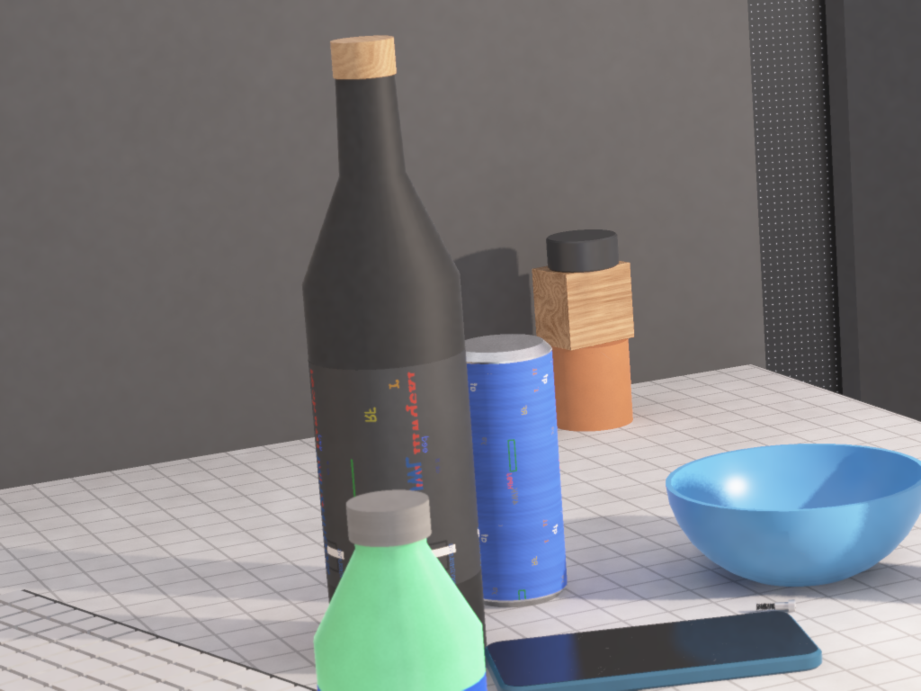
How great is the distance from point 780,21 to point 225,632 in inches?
108.71

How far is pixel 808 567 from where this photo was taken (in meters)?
1.379

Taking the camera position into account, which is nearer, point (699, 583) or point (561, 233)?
point (699, 583)

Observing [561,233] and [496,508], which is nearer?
[496,508]

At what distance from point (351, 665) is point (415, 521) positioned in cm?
5.6

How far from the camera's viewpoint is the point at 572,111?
1.844m

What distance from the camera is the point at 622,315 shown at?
1774 mm

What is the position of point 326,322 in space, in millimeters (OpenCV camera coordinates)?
(-63, -11, 1290)

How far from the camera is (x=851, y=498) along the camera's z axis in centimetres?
147.5

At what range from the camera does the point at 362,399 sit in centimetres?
128.9

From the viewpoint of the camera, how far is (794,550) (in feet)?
4.494

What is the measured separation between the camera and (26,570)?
1541 millimetres

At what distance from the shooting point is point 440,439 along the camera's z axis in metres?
1.299

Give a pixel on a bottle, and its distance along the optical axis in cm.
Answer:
(397,608), 97.7 cm

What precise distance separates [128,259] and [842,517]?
1.862 feet

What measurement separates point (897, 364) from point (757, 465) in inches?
103.39

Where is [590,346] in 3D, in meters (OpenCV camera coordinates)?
(0.084, 0.001, 1.762)

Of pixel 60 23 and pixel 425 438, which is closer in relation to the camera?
pixel 425 438
